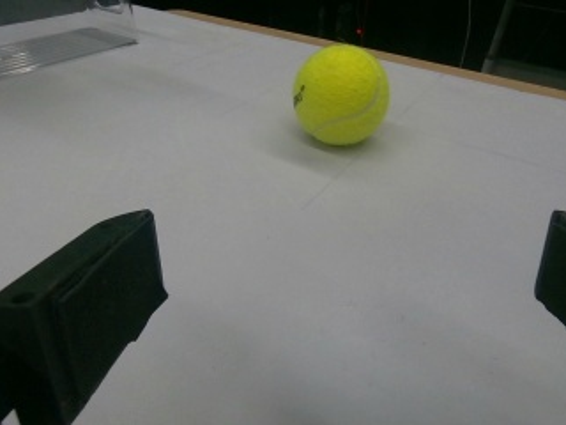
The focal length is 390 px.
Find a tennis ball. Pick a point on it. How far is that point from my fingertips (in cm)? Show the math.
Where the fingertips would meet: at (346, 234), depth ≈ 11.2 cm
Tennis ball: at (340, 84), depth ≈ 23.3 cm
Ahead = object depth − fingertip depth = 23.3 − 11.2 = 12.1 cm
Right of the fingertips ≈ 0.6 cm
Down from the fingertips ≈ -8.4 cm
Distance = √(ahead² + right² + down²) = √(12.1² + 0.6² + (-8.4)²) = 14.7 cm
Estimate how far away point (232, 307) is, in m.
0.16
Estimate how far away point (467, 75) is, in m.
0.43
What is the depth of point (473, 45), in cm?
147.4
